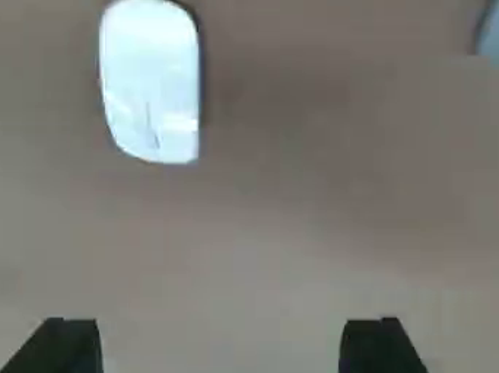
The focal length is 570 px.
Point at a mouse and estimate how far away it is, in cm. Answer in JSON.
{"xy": [148, 35], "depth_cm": 31.1}
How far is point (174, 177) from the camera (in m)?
0.389
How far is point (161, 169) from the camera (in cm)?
38.7
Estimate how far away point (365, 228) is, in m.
0.389
